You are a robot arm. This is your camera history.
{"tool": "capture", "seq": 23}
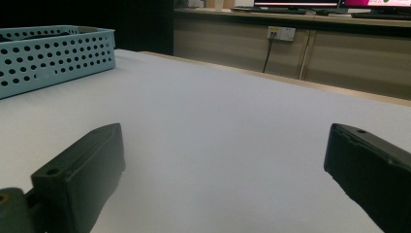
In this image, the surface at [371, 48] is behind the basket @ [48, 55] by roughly 0.826 metres.
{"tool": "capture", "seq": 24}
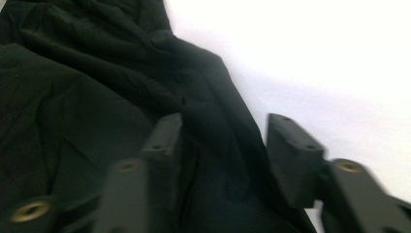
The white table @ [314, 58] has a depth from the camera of 0.176 metres.
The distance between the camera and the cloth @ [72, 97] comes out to 0.159 metres.
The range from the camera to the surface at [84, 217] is 0.058 metres.
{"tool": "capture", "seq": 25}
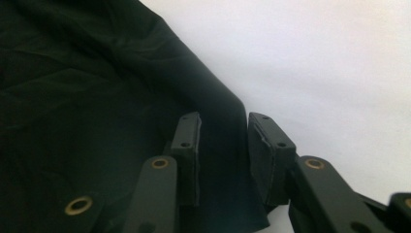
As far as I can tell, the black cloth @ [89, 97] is 0.159 metres from the camera.
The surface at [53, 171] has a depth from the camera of 0.136 metres.
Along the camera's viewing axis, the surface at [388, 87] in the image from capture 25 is 0.149 metres out.
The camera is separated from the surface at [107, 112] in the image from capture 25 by 0.151 metres.
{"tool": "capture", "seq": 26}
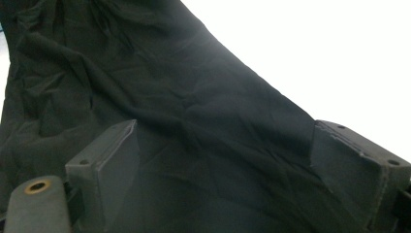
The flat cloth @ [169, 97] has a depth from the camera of 0.186 metres.
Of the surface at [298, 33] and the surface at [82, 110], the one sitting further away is the surface at [298, 33].
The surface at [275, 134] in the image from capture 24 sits 0.085 metres from the camera.
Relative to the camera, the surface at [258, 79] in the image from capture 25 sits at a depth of 0.156 metres.
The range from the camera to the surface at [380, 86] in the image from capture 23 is 1.253 metres.
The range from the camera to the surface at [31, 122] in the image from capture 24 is 0.145 metres.
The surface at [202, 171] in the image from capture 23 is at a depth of 0.211 metres.
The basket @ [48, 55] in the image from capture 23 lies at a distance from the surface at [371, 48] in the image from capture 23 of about 1.507 metres.
